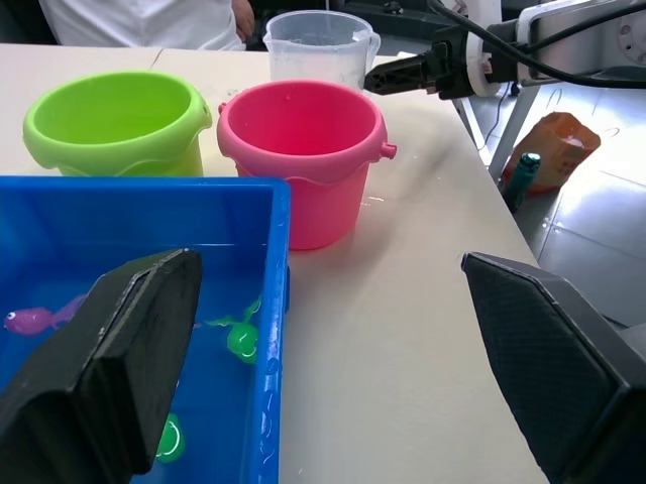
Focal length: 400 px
Q: Estimate, in the real 3D scene, the distance from the point at 389,232 to the point at 513,235. Answer in centimetres. No need to be exact. Answer in JSON.
A: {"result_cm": 11}
Q: depth from camera for the point at 507,367
Answer in centimetres. No need to be exact. Answer in JSON.
A: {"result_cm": 8}
Q: Would the point at 389,232 be more than 77 cm from the camera in this shot? Answer in JSON.
A: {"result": false}
Q: Distance from the point at 503,210 to the point at 507,367, in centimetres? No need to be exact. Answer in JSON.
A: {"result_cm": 32}
Q: For this image, is the point at 513,235 less than 65 cm away from the camera? Answer in JSON.
A: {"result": true}
